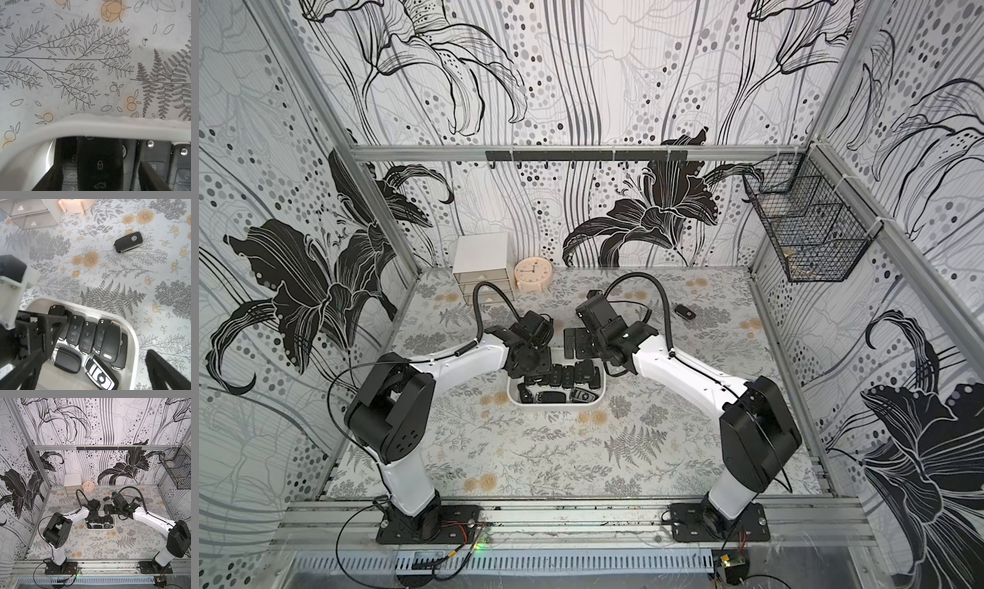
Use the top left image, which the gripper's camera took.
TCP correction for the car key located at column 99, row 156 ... 0.0 inches to the right, 0.4 inches up.
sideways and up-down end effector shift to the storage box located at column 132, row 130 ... 0.6 inches to the right, 1.8 inches up.
